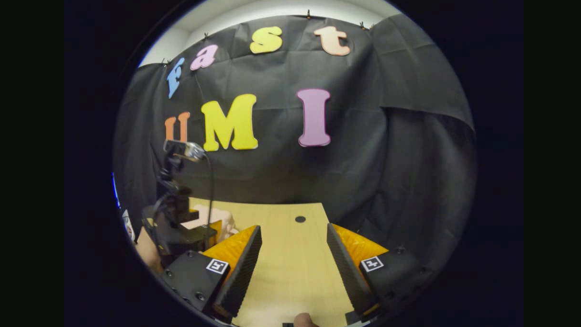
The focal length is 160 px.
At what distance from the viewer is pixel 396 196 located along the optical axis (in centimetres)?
69.2

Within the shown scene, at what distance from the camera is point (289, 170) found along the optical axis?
787mm

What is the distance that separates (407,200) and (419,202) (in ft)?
0.267

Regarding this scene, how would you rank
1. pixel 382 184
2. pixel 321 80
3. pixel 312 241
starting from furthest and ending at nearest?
pixel 382 184, pixel 321 80, pixel 312 241

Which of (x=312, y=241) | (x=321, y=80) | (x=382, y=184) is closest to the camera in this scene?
(x=312, y=241)

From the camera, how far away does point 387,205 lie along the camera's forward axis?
2.457 feet

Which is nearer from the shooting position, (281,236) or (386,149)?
(281,236)

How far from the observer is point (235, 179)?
2.653 feet

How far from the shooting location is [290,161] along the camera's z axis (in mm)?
773

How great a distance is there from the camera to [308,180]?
803 millimetres

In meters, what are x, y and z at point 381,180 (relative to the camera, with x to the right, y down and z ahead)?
(0.568, 0.120, 0.810)

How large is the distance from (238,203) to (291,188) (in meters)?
0.350

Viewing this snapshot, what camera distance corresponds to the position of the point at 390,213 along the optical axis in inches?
28.20

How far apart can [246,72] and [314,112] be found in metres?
0.464

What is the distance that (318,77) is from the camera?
2.129ft

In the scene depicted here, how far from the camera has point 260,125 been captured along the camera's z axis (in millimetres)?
728

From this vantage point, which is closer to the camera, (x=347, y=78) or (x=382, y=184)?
(x=347, y=78)

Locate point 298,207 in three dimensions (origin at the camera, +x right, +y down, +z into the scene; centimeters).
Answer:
(4.4, 28.0, 81.6)

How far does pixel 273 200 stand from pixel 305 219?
239 millimetres

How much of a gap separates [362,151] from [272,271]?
2.562 feet

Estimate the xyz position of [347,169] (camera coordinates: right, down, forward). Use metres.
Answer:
(0.313, 0.036, 0.786)

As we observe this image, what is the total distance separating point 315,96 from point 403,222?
925 mm

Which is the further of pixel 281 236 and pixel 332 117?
pixel 332 117
